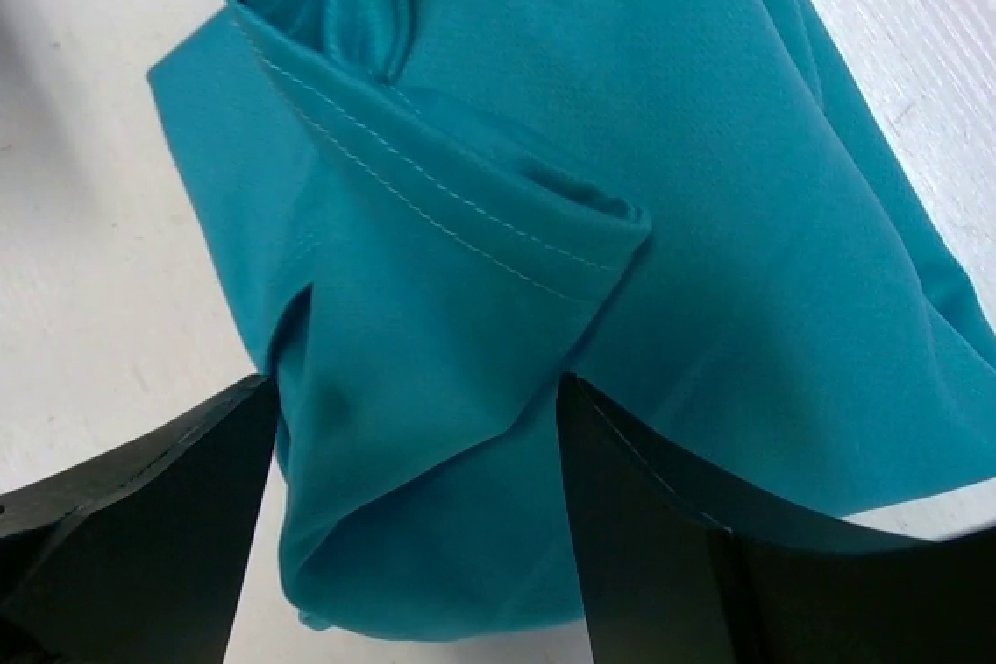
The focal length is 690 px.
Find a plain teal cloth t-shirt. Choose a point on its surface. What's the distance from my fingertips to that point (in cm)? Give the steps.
Where the fingertips would meet: pixel (415, 393), depth ~ 14.9 cm
Plain teal cloth t-shirt: pixel (504, 139), depth ~ 15.0 cm
Ahead = object depth - fingertip depth = 15.0 - 14.9 = 0.1 cm
Right of the fingertips ~ 1.9 cm
Down from the fingertips ~ -5.5 cm
Total distance = sqrt(ahead**2 + right**2 + down**2) = sqrt(0.1**2 + 1.9**2 + (-5.5)**2) = 5.8 cm
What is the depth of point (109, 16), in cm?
23.7
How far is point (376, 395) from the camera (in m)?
0.169
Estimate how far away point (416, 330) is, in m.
0.165
